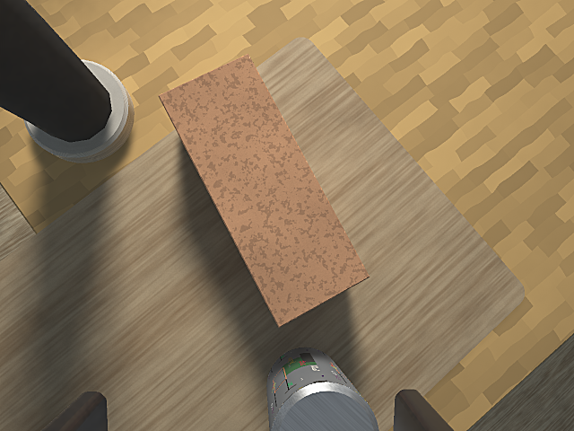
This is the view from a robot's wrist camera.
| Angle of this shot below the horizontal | 82 deg |
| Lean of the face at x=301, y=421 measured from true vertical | 90 deg |
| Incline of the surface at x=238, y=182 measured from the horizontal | 0 deg |
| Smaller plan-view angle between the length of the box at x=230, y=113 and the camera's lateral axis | 62 deg |
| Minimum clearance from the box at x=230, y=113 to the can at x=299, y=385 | 1.3 in |
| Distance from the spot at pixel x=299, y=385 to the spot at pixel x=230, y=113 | 7.7 in |
